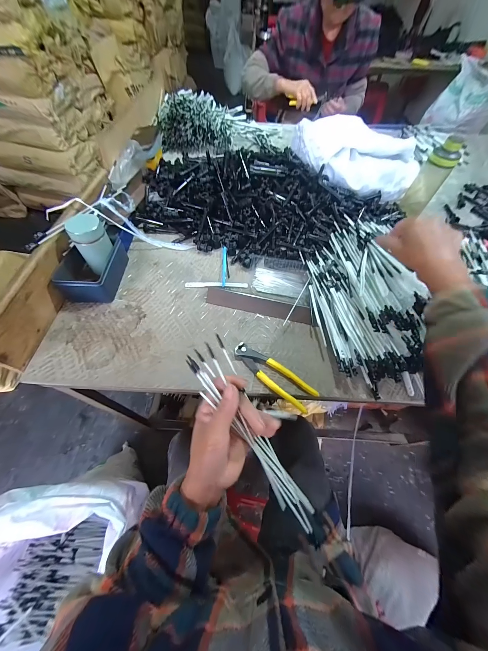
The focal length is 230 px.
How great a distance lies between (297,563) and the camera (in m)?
0.368

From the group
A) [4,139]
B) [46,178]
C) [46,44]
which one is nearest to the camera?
[46,44]

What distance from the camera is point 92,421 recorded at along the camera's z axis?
1180 mm

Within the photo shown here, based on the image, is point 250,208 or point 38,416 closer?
point 250,208

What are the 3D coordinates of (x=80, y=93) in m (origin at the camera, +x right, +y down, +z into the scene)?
(-1.318, -1.872, 1.879)

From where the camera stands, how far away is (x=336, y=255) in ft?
1.663

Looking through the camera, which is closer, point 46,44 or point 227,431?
point 227,431

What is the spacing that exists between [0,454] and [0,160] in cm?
212.5

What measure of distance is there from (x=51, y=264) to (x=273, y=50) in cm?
145.1

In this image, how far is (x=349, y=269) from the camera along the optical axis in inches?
17.91

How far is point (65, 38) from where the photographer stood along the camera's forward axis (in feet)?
5.464

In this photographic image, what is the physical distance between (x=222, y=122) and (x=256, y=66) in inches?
21.49

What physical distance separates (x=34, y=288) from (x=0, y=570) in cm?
80.0

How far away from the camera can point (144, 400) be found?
4.024ft

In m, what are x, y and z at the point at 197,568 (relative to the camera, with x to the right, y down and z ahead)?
(-0.050, 0.257, 0.247)

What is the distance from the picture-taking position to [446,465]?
249 millimetres

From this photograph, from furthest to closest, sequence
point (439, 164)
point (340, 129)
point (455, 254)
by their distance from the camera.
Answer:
point (340, 129), point (439, 164), point (455, 254)

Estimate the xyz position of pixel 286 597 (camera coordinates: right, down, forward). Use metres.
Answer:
(0.045, 0.293, 0.250)

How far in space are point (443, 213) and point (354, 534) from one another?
3.951 ft

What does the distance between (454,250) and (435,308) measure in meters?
0.096

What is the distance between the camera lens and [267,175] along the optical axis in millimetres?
653

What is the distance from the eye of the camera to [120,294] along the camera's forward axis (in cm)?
52.1

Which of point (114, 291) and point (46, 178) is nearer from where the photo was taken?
point (114, 291)
